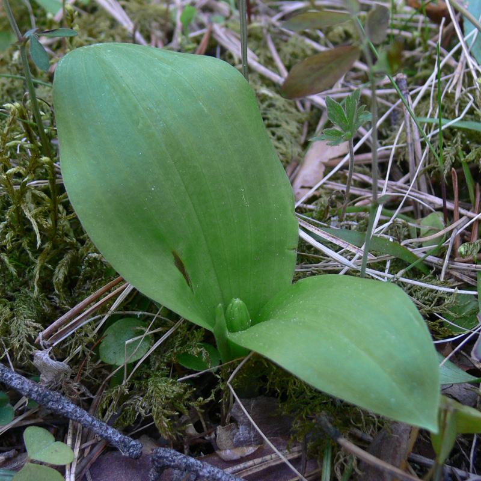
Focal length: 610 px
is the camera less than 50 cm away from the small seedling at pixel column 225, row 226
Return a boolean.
true

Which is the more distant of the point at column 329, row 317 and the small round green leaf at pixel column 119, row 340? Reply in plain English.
Comparing the point at column 329, row 317 with the small round green leaf at pixel column 119, row 340, the object at greater depth is the small round green leaf at pixel column 119, row 340.

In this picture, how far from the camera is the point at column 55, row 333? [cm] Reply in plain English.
The picture puts the point at column 55, row 333 at a depth of 23.3 cm.

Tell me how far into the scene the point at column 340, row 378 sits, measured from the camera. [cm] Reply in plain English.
The range from the camera to the point at column 340, row 378 is 16.8 cm.

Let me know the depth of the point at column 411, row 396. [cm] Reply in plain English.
The camera is separated from the point at column 411, row 396 by 16.5 cm.

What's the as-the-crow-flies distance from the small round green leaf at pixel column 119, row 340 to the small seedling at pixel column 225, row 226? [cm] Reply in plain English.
The straight-line distance between the small round green leaf at pixel column 119, row 340 and the small seedling at pixel column 225, row 226 is 6.3 cm.

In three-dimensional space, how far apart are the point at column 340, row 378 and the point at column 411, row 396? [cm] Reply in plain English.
The vector from the point at column 340, row 378 to the point at column 411, row 396 has a length of 1.9 cm.

